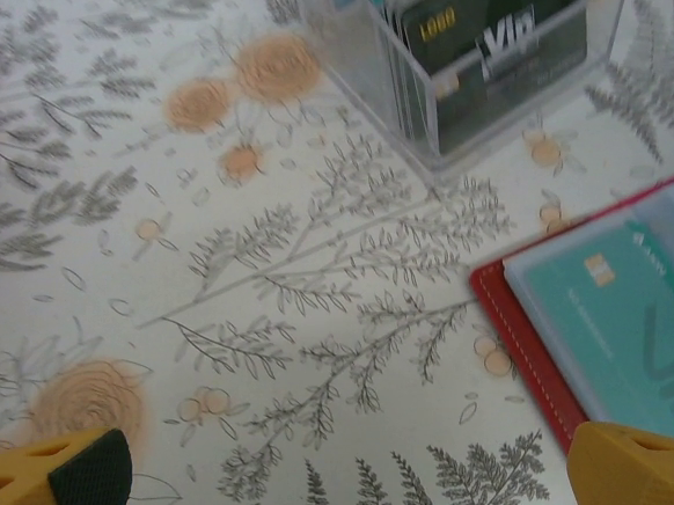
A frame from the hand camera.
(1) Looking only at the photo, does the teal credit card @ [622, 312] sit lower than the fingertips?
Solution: No.
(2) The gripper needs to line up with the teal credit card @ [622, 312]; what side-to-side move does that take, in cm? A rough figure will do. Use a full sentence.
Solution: The lateral move that lines the hand up with the teal credit card @ [622, 312] is 10 cm right.
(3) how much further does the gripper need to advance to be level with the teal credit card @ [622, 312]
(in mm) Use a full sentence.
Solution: Only counting the approach direction, the teal credit card @ [622, 312] is forward of the fingertip plane by 75 mm.
